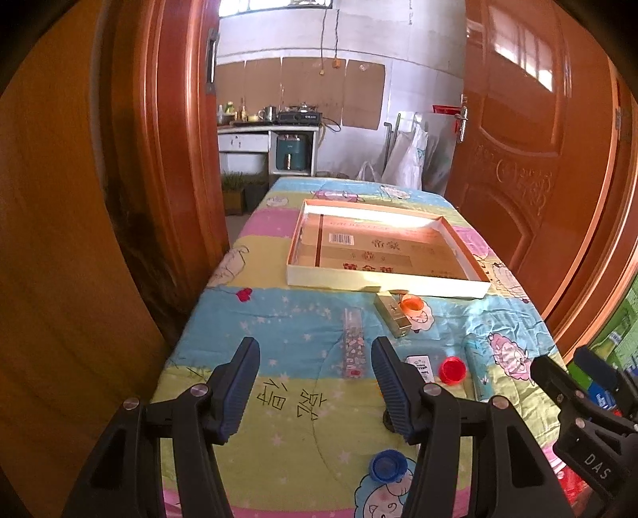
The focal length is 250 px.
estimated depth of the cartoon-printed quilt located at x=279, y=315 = 10.9 inches
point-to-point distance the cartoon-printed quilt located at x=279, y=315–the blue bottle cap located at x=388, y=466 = 7.7 inches
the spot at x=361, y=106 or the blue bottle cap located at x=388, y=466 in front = the blue bottle cap located at x=388, y=466
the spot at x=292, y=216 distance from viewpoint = 18.7 inches
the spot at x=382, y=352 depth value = 4.0 inches
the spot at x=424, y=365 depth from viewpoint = 8.7 inches
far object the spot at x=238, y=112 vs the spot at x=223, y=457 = the spot at x=238, y=112
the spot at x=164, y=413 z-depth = 2.5 inches
